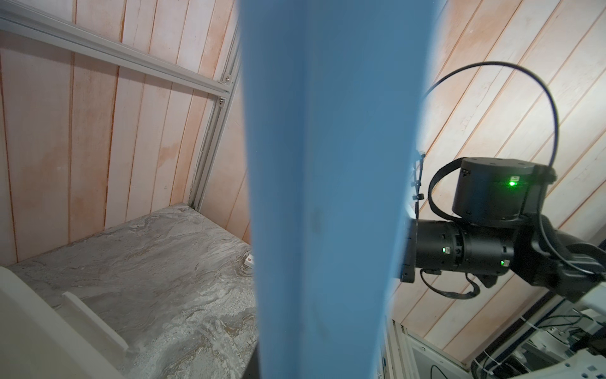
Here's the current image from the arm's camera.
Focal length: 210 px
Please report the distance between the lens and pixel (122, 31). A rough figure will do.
0.37 metres
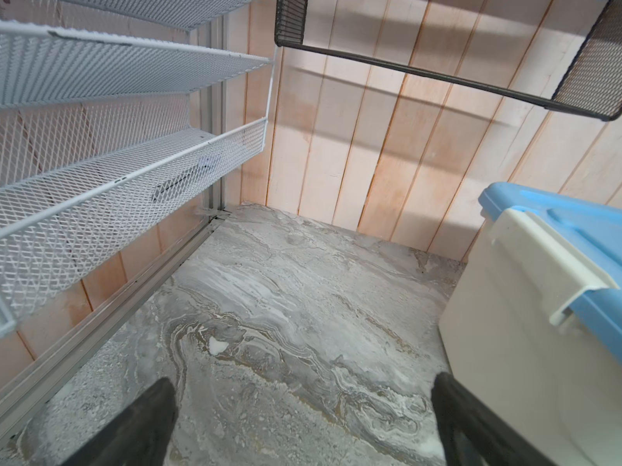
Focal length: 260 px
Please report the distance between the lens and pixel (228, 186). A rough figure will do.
0.53 metres
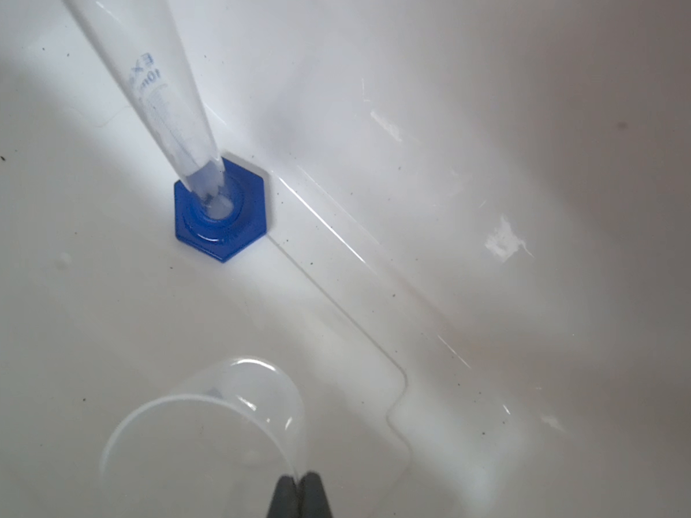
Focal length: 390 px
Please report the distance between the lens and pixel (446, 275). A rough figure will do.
0.18 metres
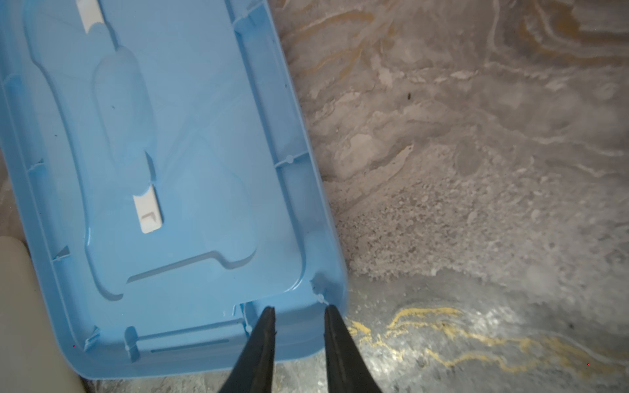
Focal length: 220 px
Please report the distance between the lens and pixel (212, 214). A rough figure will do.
0.14 metres
